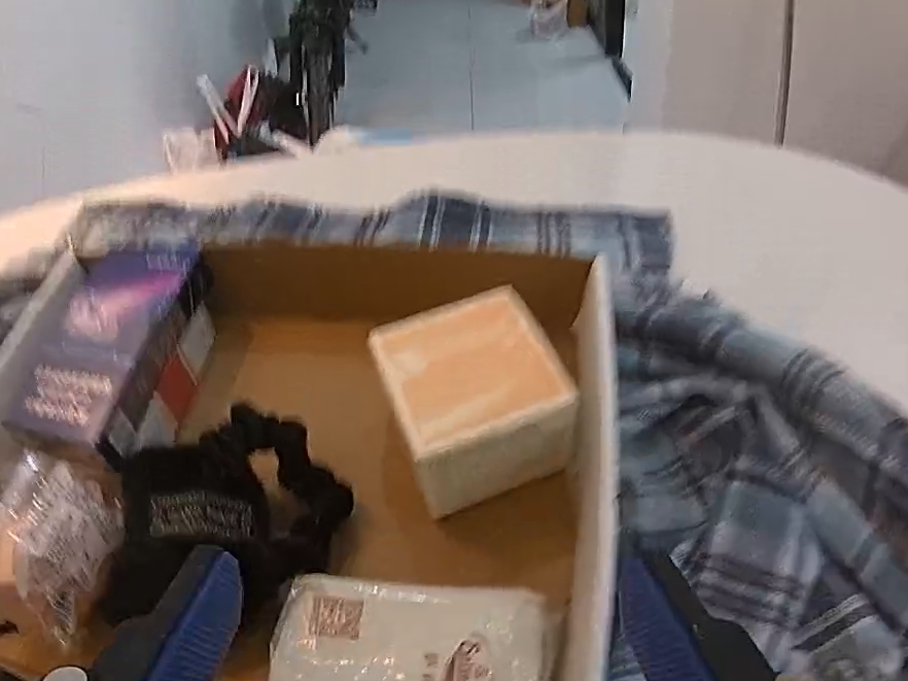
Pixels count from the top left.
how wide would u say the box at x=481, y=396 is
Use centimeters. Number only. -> 5.2
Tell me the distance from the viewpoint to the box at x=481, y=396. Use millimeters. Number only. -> 186
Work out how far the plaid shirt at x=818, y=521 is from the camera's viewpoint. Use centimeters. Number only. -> 17.5
